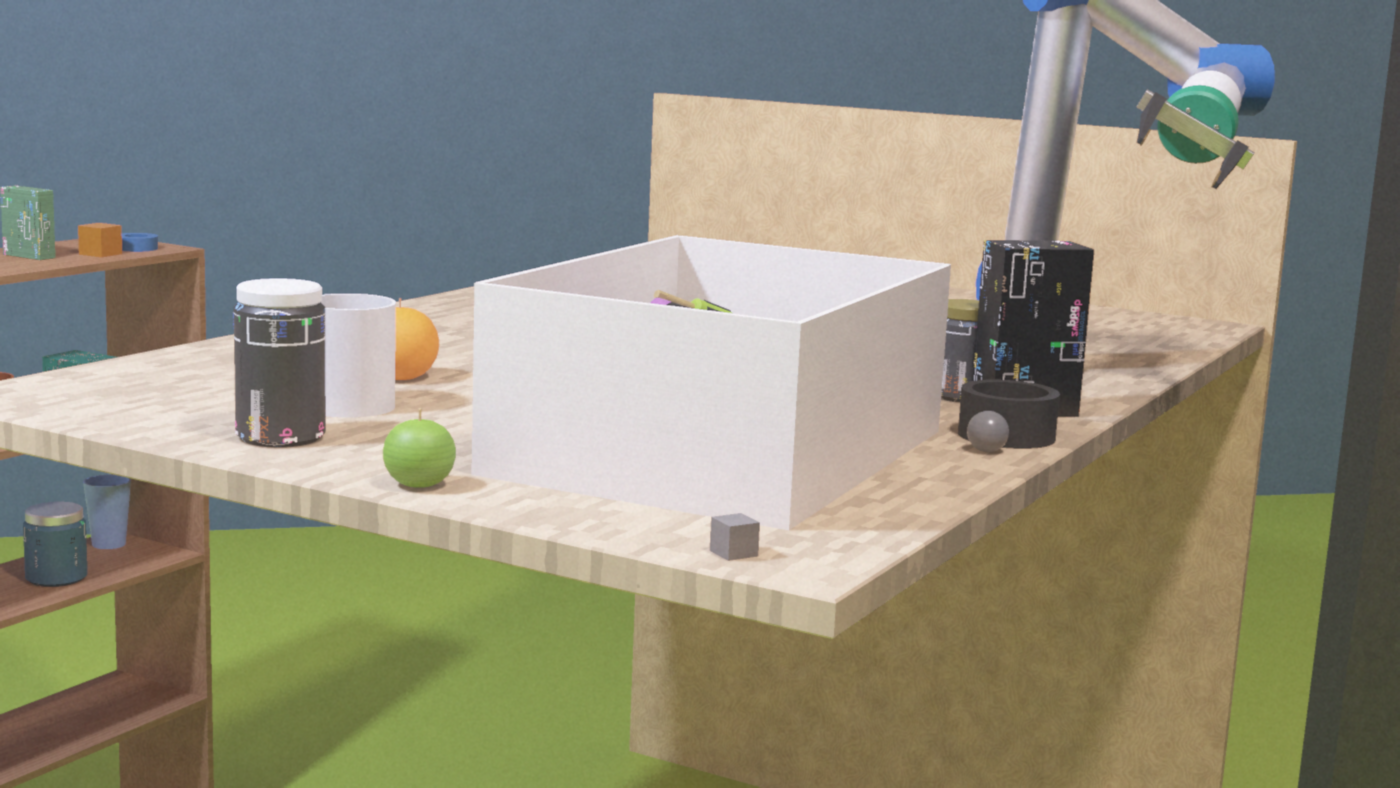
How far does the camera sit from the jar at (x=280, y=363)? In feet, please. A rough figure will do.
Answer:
5 feet.
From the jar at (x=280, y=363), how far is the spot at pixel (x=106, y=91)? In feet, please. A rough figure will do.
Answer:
9 feet.
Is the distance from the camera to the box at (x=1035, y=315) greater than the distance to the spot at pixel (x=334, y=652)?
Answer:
No.
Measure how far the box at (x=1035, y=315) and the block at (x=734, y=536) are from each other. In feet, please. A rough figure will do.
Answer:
2 feet.
